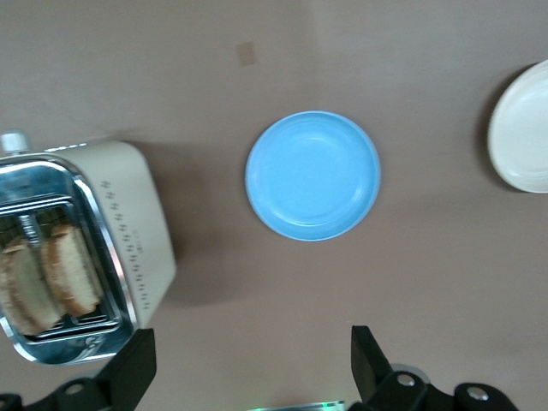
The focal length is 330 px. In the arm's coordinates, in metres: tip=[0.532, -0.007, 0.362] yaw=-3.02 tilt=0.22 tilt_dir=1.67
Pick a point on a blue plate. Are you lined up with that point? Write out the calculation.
Blue plate: at (312, 170)
Spot straight below the gripper: (270, 178)
Offset right in the image ≈ 0.066 m
Offset up in the image ≈ 0.010 m
Image right, in the arm's axes = (cos(yaw), sin(yaw)) = (cos(-3.02), sin(-3.02)) = (-0.993, -0.121)
Image up, in the arm's axes = (-sin(yaw), cos(yaw)) = (0.121, -0.993)
Move = offset right × image right + offset up × image up = 0.066 × (-0.993, -0.121) + 0.010 × (0.121, -0.993) = (-0.064, -0.018) m
Target = tip + move = (0.532, -0.007) + (-0.064, -0.018) = (0.468, -0.025) m
Length of the move = √((-0.064)² + (-0.018)²) = 0.066 m
Lined up (within 0.02 m)? 0.066 ≥ 0.02, so no
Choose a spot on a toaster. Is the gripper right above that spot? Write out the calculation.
Toaster: at (96, 187)
Spot straight below the gripper: (270, 178)
Offset right in the image ≈ -0.183 m
Offset up in the image ≈ 0.027 m (measured parallel to the ground, though from here the point appears below the landing spot)
Image right, in the arm's axes = (cos(yaw), sin(yaw)) = (cos(-3.02), sin(-3.02)) = (-0.993, -0.121)
Image up, in the arm's axes = (-sin(yaw), cos(yaw)) = (0.121, -0.993)
Move = offset right × image right + offset up × image up = -0.183 × (-0.993, -0.121) + 0.027 × (0.121, -0.993) = (0.185, -0.005) m
Target = tip + move = (0.532, -0.007) + (0.185, -0.005) = (0.717, -0.012) m
Length of the move = √(0.185² + (-0.005)²) = 0.185 m
Lined up (within 0.02 m)? 0.185 ≥ 0.02, so no
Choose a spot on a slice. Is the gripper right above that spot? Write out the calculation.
Slice: at (71, 276)
Spot straight below the gripper: (270, 178)
Offset right in the image ≈ -0.201 m
Offset up in the image ≈ -0.054 m
Image right, in the arm's axes = (cos(yaw), sin(yaw)) = (cos(-3.02), sin(-3.02)) = (-0.993, -0.121)
Image up, in the arm's axes = (-sin(yaw), cos(yaw)) = (0.121, -0.993)
Move = offset right × image right + offset up × image up = -0.201 × (-0.993, -0.121) + (-0.054) × (0.121, -0.993) = (0.193, 0.078) m
Target = tip + move = (0.532, -0.007) + (0.193, 0.078) = (0.725, 0.071) m
Length of the move = √(0.193² + 0.078²) = 0.208 m
Lined up (within 0.02 m)? 0.208 ≥ 0.02, so no
